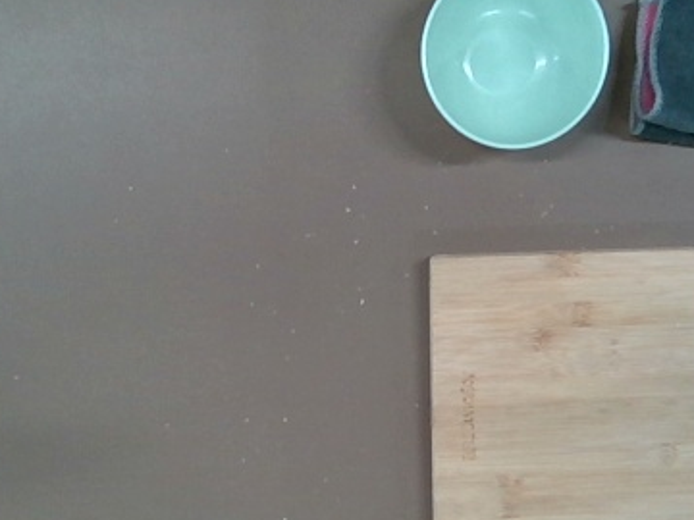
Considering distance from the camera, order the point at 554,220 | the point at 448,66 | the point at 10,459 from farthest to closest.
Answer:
1. the point at 10,459
2. the point at 554,220
3. the point at 448,66

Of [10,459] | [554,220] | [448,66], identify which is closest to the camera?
[448,66]

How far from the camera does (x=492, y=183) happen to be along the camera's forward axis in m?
0.537

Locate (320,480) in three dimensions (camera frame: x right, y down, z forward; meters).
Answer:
(-0.020, 0.171, 0.572)

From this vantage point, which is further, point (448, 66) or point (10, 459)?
point (10, 459)

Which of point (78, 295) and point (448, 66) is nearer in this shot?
point (448, 66)

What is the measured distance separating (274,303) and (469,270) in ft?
0.474

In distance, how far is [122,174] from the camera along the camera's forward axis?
1.788 ft

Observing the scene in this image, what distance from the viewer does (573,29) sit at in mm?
485

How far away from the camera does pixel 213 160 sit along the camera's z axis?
1.776 feet

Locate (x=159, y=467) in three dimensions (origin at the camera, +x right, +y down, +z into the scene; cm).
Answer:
(-14.5, 16.0, 57.5)

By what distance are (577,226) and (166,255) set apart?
0.985ft

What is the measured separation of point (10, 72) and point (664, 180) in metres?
0.472

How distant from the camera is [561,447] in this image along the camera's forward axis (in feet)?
1.798

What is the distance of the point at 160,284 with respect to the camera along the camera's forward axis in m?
0.555

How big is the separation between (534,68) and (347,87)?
130 mm

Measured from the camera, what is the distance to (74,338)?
563mm

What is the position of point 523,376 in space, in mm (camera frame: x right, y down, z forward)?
(130, 86, 541)

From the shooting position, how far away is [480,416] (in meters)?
0.547

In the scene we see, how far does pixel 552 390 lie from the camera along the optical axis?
542 millimetres

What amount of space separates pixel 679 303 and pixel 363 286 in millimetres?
230

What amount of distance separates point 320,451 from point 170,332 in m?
0.145
